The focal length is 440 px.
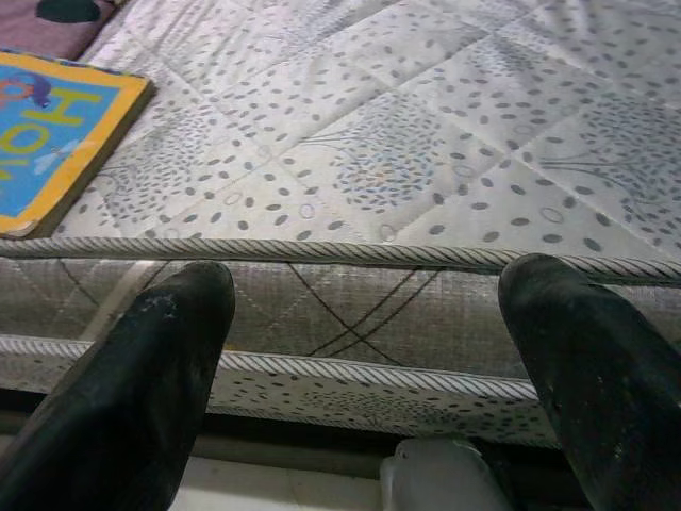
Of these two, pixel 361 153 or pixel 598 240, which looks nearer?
pixel 598 240

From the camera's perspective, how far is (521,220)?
218 millimetres

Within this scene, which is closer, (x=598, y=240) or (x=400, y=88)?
(x=598, y=240)

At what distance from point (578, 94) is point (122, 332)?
29.4cm

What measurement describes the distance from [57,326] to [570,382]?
0.954 feet

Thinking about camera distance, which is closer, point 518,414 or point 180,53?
point 518,414

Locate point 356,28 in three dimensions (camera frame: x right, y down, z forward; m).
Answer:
(0.010, -0.189, 0.355)

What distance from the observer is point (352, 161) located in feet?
0.85

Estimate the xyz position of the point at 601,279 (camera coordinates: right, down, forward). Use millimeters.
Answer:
(118, 10, 197)

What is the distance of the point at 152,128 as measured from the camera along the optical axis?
0.31 meters

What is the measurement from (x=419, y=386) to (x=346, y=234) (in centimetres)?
9.1

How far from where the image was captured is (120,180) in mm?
282

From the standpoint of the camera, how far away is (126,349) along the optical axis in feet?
0.20

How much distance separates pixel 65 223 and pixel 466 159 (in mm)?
246

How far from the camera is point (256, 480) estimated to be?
527mm

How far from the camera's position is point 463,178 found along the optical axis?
9.46 inches

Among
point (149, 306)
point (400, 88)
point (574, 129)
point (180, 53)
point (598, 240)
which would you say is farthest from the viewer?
point (180, 53)

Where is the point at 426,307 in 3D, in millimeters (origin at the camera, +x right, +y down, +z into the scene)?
(40, 24, 213)

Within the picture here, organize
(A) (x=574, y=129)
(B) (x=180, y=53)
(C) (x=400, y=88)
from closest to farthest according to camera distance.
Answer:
1. (A) (x=574, y=129)
2. (C) (x=400, y=88)
3. (B) (x=180, y=53)

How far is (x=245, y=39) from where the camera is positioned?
371mm

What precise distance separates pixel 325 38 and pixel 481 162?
7.45 inches

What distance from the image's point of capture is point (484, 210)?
0.23m

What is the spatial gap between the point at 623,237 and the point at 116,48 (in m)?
0.43
